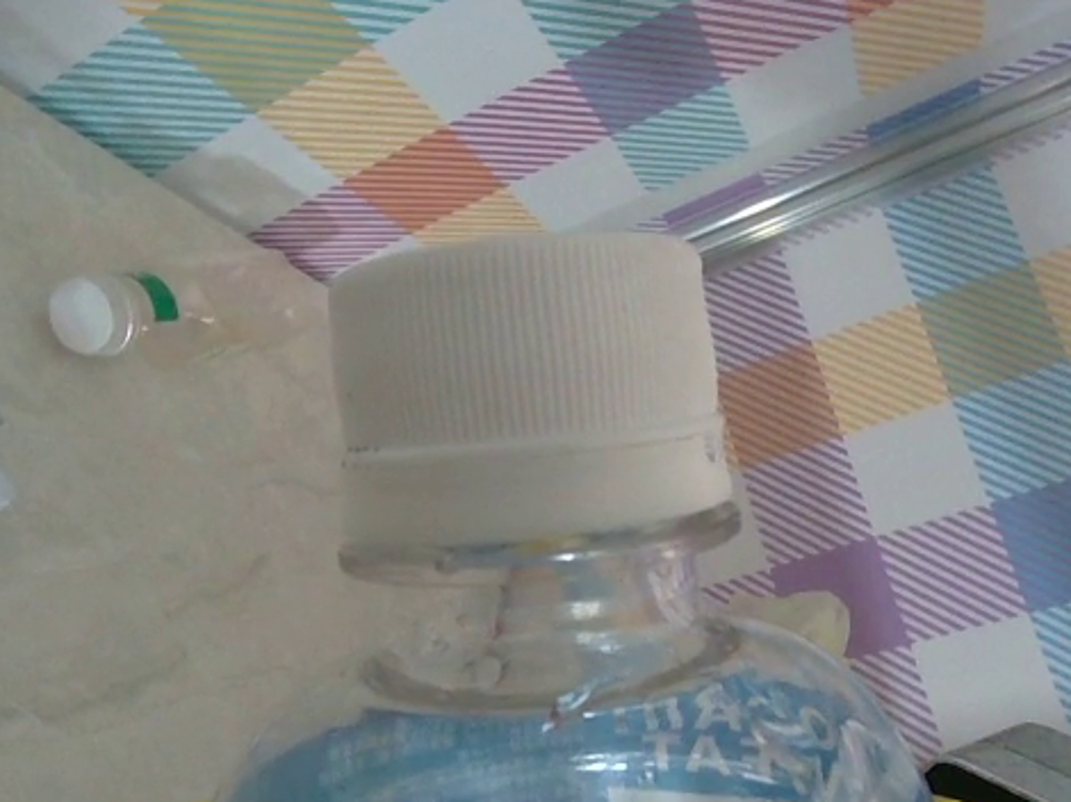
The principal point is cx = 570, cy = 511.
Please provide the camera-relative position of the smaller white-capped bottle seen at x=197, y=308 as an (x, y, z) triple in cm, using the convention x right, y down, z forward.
(-20.3, -11.0, 48.5)
